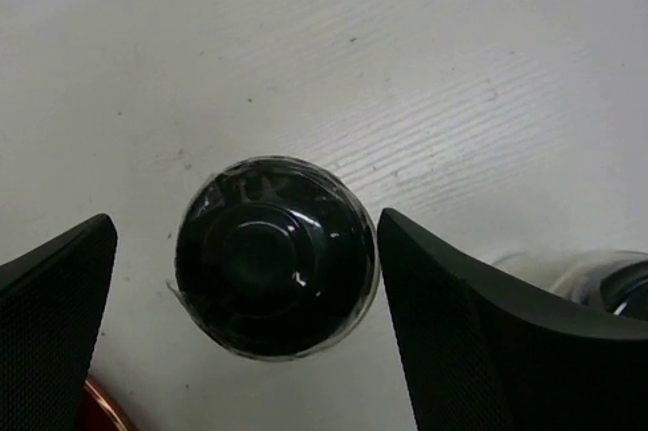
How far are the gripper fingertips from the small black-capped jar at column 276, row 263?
2.0 centimeters away.
